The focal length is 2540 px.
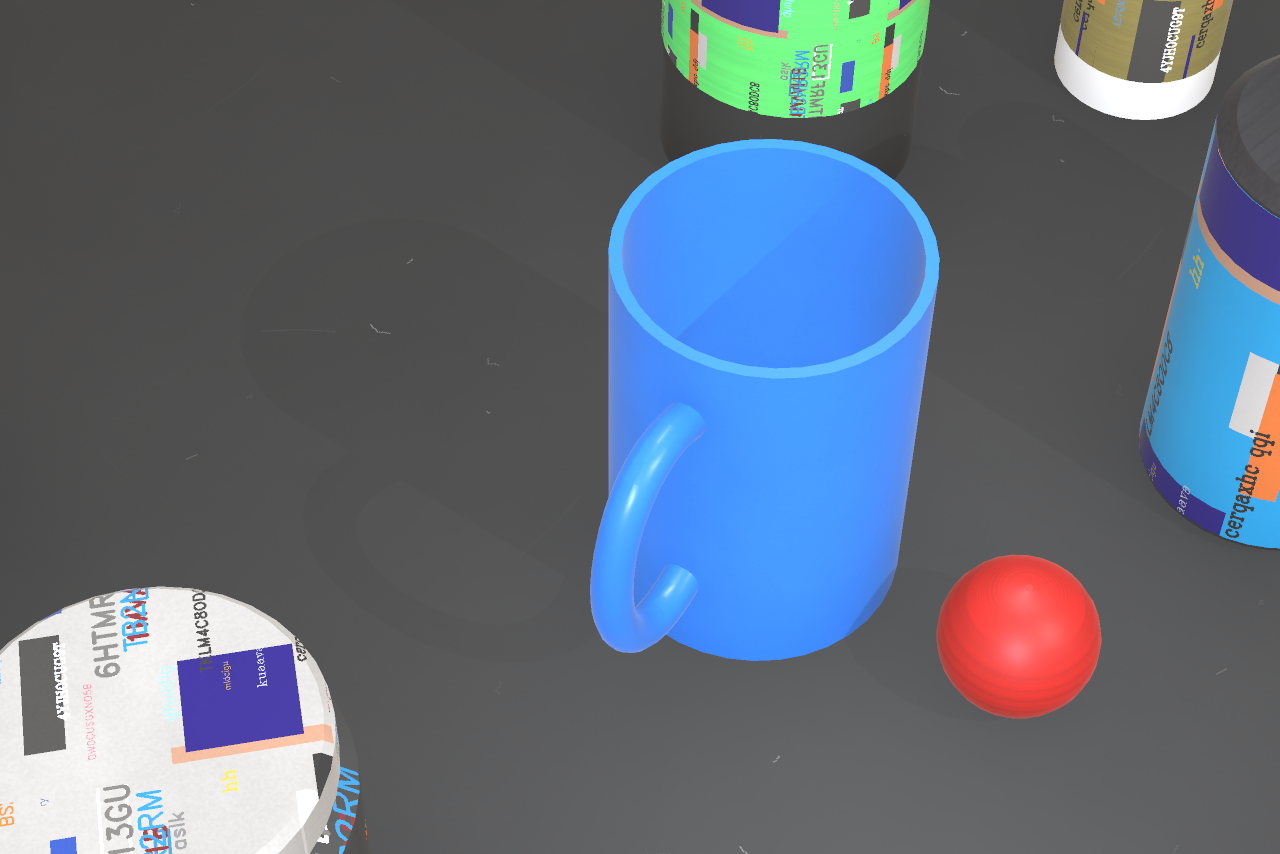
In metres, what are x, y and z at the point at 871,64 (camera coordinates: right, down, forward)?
(0.064, -0.100, 0.701)

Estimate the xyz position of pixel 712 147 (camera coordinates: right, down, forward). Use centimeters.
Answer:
(1.7, -6.6, 60.3)

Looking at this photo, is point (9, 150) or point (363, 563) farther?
point (9, 150)

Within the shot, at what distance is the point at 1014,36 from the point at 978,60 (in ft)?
0.054

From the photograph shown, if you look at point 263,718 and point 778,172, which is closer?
point 263,718

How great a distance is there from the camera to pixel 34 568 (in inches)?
25.85

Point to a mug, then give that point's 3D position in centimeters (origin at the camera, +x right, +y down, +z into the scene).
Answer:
(753,444), at (2.6, 0.4, 57.5)

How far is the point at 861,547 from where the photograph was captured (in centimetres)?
61.8

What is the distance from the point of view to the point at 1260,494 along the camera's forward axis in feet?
2.110

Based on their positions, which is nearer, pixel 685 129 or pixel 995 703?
pixel 995 703

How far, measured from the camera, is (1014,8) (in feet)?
2.626

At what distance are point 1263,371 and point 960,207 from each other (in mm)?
152

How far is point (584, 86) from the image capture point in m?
0.775

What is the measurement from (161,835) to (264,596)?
0.593 feet

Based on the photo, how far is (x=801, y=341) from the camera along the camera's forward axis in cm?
65.3

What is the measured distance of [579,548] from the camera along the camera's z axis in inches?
26.07

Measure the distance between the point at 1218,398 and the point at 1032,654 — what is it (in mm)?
83

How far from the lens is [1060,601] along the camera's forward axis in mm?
605
